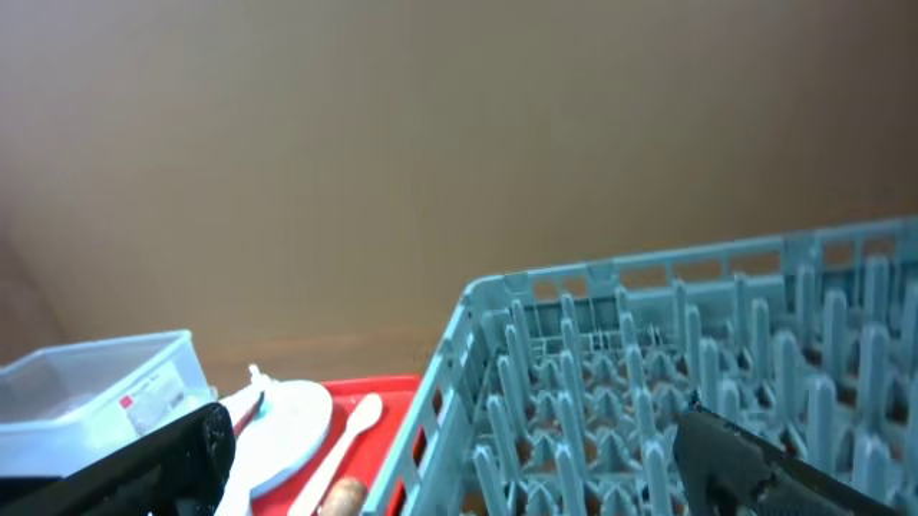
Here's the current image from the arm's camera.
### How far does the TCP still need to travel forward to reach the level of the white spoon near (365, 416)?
0.31 m

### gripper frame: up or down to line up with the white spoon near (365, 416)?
Down

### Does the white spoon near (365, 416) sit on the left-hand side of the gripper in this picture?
Yes

